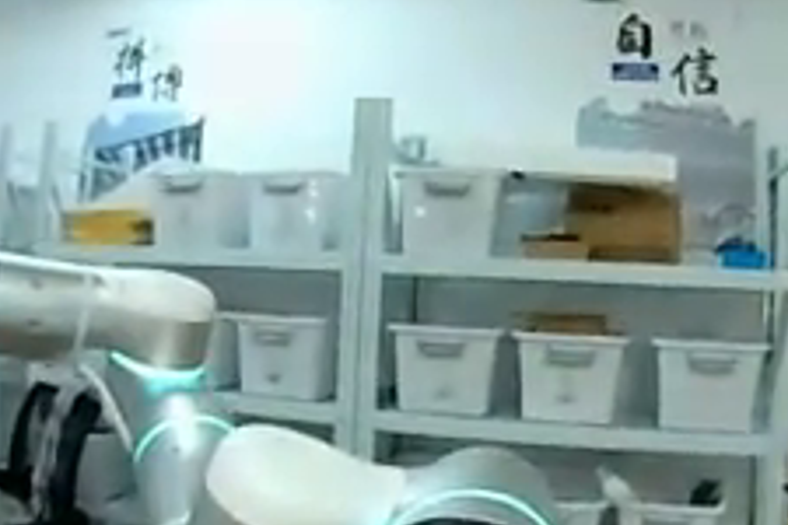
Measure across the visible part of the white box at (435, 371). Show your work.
Physical size ≈ 24.6 cm
Opposite edges: (397, 371), (492, 371)
Size in the image = 492 - 397 = 95 px
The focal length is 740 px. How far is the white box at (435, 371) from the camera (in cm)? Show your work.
Depth = focal length × physical size / size in the image = 740 × 24.6 / 95 = 191.6 cm
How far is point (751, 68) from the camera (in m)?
2.21
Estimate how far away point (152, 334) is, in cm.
67.3
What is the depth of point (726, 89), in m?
2.23
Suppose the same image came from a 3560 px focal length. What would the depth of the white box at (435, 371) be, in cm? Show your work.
Depth = focal length × physical size / size in the image = 3560 × 24.6 / 95 = 921.9 cm
